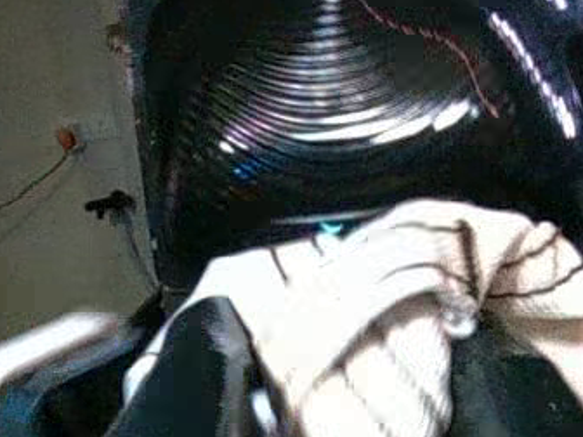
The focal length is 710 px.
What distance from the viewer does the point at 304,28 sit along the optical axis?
0.69 m

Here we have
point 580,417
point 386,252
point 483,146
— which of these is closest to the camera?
point 580,417

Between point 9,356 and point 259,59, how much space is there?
0.58 metres

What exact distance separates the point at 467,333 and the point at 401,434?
1.4 centimetres

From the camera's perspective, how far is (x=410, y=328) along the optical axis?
0.269 ft

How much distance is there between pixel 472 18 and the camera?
660 mm

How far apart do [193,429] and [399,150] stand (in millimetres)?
616

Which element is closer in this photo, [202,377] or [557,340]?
[202,377]

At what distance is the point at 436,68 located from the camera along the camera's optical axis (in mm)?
663

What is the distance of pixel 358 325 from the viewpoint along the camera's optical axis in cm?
8.3

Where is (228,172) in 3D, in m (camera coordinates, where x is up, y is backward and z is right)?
(0.045, -0.702, -0.063)

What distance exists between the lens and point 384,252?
0.297 feet

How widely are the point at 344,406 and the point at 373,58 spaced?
2.056ft

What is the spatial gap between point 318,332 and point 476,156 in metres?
0.59

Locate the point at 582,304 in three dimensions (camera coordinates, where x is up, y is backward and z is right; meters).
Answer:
(-0.012, -0.099, 0.041)

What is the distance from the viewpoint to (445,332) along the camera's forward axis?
82 millimetres

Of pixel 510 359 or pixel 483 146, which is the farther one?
pixel 483 146

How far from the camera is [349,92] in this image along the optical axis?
0.68 m

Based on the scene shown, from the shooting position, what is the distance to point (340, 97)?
2.229 ft

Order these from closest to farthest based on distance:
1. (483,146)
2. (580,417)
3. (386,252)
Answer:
(580,417) < (386,252) < (483,146)

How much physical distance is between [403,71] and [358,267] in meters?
0.60

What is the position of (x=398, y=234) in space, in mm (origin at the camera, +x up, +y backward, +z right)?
(-2, -93, 14)
